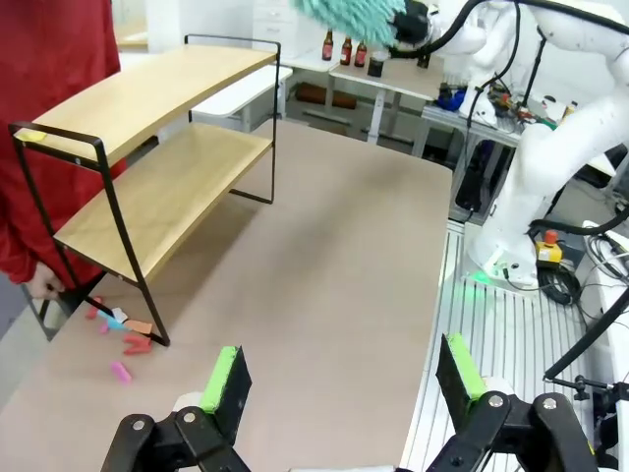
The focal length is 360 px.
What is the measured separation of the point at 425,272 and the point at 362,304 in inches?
6.35

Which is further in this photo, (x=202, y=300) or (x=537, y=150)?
(x=537, y=150)

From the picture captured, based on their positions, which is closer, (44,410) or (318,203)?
(44,410)

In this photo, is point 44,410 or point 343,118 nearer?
point 44,410

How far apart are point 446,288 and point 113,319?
0.750 meters

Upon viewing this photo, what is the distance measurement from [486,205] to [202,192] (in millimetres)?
1987

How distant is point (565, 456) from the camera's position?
63 mm

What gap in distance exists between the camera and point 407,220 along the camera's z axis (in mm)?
806

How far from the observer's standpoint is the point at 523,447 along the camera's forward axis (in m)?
0.084

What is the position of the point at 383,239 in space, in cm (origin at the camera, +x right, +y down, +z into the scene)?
(13.8, -0.7, 75.4)

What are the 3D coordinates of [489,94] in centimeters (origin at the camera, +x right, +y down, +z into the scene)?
(108.6, -93.9, 196.1)

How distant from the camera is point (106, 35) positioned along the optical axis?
0.592m

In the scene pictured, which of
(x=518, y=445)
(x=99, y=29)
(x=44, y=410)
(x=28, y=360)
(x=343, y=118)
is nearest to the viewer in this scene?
(x=518, y=445)

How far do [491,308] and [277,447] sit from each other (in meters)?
0.642

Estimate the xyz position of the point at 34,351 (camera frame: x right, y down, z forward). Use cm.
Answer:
(-129.5, 49.6, 120.0)

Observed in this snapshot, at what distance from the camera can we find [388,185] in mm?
901

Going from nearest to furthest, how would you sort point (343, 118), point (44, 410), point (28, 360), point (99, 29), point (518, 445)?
point (518, 445), point (44, 410), point (99, 29), point (28, 360), point (343, 118)

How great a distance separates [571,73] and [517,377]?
134.91 inches

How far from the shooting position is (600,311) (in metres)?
0.738

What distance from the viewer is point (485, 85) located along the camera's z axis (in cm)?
164.1

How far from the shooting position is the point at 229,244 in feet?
2.279

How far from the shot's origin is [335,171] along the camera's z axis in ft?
3.014

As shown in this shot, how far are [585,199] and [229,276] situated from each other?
10.516 ft
